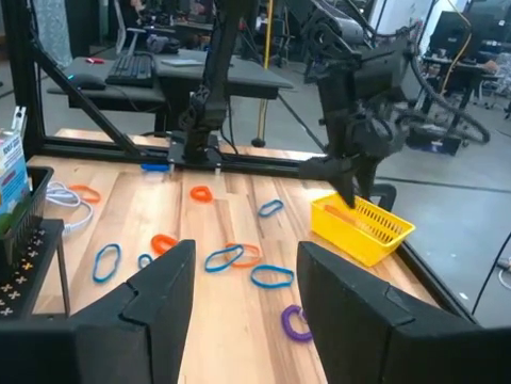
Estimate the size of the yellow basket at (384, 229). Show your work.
Actual span ≈ 15.0 cm
Edge pixels: (311, 204), (395, 248)
Span in pixels = √((395 - 311)² + (248 - 204)²) = 95 px
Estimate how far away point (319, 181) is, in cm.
83.8
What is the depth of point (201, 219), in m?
0.625
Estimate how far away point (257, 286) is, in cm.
49.1
